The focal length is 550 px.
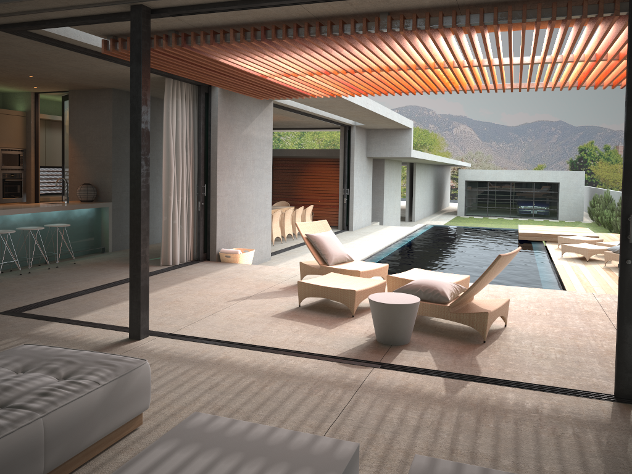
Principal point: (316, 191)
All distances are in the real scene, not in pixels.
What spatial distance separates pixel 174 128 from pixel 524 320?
5772 millimetres

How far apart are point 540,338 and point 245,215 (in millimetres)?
6089

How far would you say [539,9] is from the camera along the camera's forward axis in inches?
172

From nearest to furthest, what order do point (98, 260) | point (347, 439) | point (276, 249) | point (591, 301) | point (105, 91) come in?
1. point (347, 439)
2. point (591, 301)
3. point (98, 260)
4. point (105, 91)
5. point (276, 249)

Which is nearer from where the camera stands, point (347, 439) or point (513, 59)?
point (347, 439)

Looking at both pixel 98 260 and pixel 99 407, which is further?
pixel 98 260

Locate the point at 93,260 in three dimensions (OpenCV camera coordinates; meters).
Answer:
(-3.66, 1.13, 8.97)

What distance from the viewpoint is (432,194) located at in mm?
33037

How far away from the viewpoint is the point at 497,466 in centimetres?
286

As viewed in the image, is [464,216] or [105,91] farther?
[464,216]

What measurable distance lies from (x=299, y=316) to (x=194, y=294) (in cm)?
164

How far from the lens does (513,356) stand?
15.2 feet

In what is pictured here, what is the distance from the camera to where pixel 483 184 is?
3214 cm

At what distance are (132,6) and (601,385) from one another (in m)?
4.87

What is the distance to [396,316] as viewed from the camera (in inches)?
190

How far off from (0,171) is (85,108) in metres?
1.95

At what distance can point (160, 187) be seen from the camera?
440 inches

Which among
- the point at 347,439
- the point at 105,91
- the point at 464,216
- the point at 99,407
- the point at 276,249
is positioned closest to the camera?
the point at 99,407

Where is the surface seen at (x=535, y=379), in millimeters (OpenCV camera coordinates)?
(1664, 1426, 4135)

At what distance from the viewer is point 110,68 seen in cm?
786

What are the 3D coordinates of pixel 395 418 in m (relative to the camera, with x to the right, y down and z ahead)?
(0.50, 1.41, 3.39)

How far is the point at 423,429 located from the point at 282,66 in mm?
4462

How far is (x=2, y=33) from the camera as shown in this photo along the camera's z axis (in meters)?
5.85
